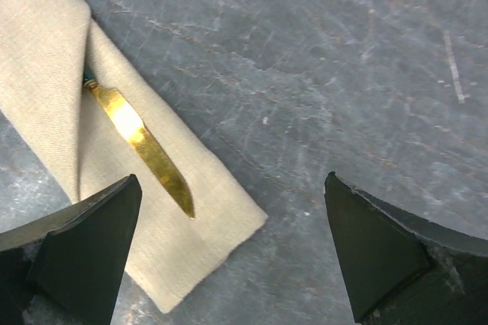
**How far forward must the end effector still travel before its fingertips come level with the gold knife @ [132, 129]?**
6.6 centimetres

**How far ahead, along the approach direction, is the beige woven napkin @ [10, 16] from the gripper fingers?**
11.5 centimetres

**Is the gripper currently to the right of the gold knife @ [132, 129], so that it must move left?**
yep

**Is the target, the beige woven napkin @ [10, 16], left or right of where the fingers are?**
left

